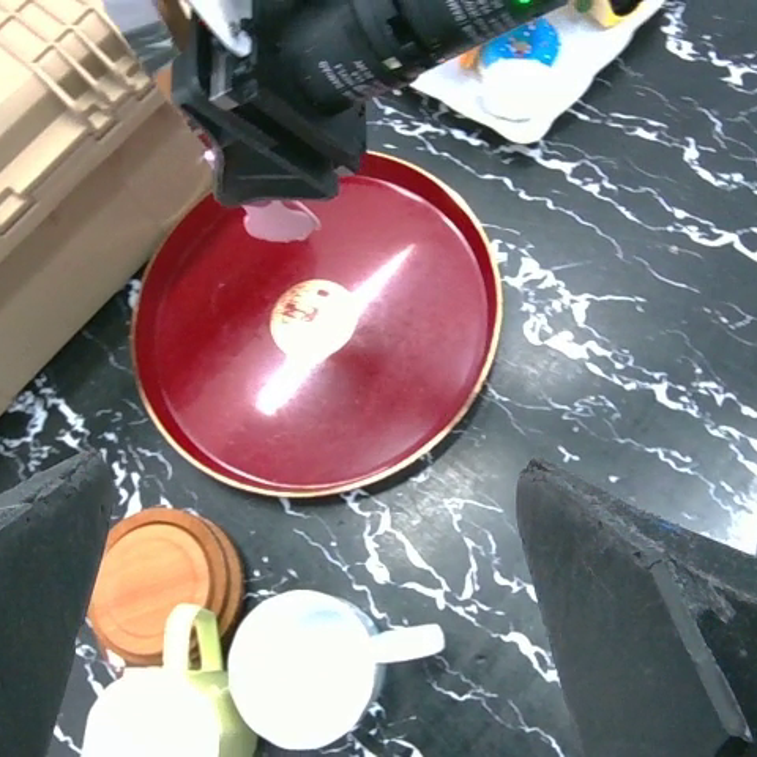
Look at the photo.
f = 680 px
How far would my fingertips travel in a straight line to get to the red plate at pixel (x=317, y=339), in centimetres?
roughly 41.3 cm
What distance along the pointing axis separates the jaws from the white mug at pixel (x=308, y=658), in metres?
roughly 0.050 m
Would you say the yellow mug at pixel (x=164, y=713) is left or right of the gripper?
left
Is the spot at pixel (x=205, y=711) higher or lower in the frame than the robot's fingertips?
lower
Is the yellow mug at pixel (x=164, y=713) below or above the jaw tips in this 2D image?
below
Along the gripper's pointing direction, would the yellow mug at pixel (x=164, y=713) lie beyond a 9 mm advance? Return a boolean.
true
